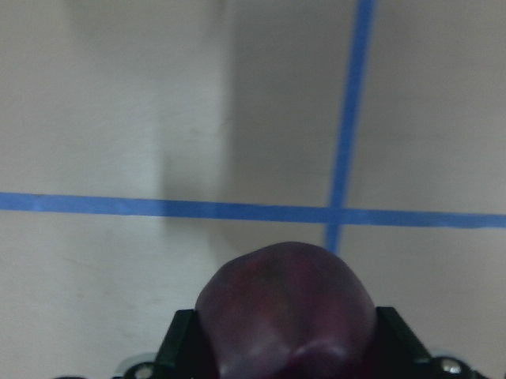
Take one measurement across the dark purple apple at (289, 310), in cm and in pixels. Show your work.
True size ~ 6.8 cm
Endpoints: (198, 310), (375, 310)
Size in pixels = 375 - 198 = 177 px
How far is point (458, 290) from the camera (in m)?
0.273
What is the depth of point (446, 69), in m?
0.233
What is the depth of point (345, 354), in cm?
12.2
